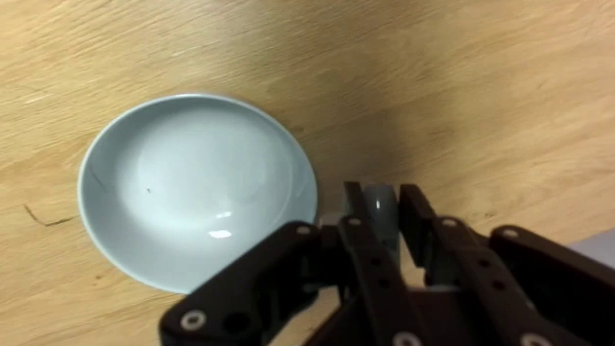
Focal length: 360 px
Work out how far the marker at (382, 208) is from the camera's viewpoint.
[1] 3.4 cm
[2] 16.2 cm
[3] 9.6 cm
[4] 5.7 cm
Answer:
[2] 16.2 cm
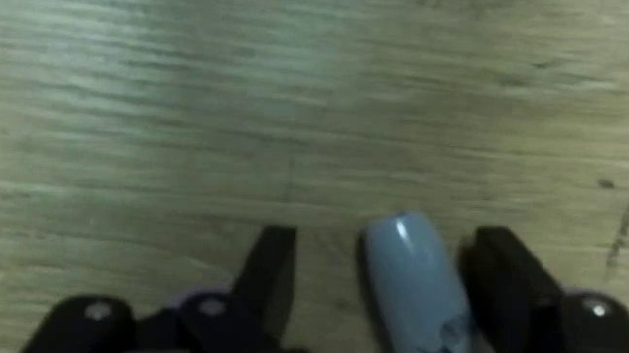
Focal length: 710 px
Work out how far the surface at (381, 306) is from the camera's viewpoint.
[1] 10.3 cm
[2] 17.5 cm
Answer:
[2] 17.5 cm
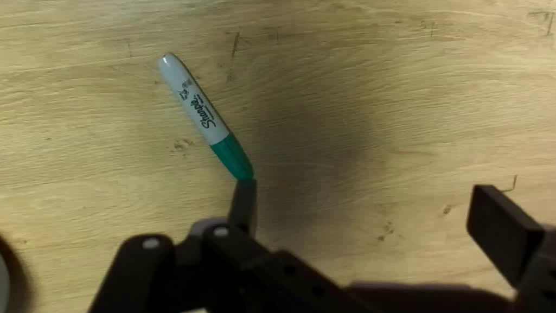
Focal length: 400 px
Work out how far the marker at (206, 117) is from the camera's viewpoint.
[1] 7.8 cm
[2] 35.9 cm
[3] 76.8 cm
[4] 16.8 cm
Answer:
[2] 35.9 cm
